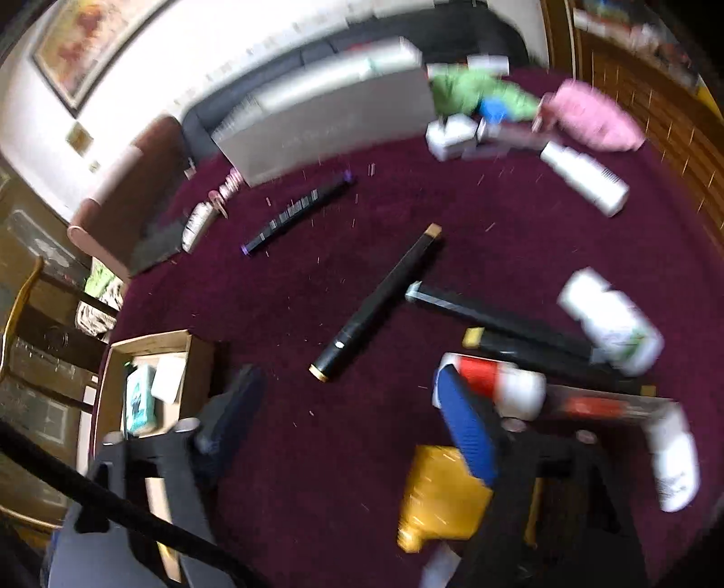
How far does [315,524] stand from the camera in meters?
0.142

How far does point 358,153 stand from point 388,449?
12.84 inches

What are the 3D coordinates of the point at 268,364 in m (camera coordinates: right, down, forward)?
(-0.066, 0.056, 0.221)

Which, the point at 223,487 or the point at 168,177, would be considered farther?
the point at 168,177

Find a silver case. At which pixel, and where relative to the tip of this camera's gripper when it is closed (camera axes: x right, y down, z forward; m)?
(326,122), offset (-0.027, -0.249, 0.164)

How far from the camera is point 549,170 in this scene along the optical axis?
8.22 inches

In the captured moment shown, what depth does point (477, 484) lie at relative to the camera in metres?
0.107

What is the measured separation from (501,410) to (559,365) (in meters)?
0.049

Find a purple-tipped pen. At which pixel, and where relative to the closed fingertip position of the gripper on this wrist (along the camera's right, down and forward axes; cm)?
(299, 213), offset (-5.3, -12.6, 16.0)

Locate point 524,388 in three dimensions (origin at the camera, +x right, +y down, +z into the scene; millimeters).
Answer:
(92, 48, 119)

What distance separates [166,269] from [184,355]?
20.2 centimetres

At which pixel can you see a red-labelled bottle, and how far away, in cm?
[498, 385], 12.4 cm

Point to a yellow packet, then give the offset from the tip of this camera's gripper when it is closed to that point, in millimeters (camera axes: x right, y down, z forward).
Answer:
[444, 498], offset (49, 68, -19)

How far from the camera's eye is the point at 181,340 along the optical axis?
0.770 ft

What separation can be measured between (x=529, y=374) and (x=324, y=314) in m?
0.157

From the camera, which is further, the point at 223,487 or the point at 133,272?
the point at 133,272

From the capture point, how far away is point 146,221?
114.1cm

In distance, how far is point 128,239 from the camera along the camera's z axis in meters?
1.038

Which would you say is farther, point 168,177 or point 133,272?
point 168,177

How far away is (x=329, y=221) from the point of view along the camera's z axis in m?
0.278

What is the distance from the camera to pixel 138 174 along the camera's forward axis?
3.461 feet
